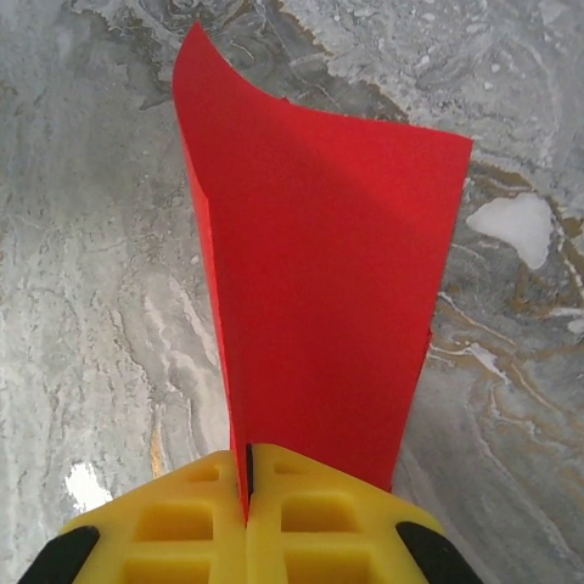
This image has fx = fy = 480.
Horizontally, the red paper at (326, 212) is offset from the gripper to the right.
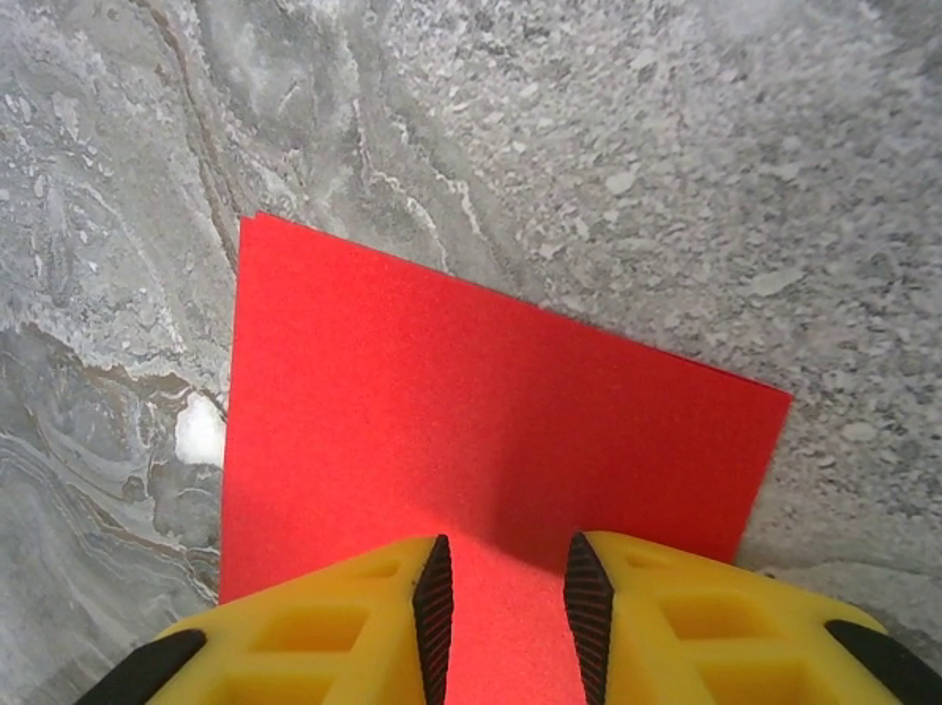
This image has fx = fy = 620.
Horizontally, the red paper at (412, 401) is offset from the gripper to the left.
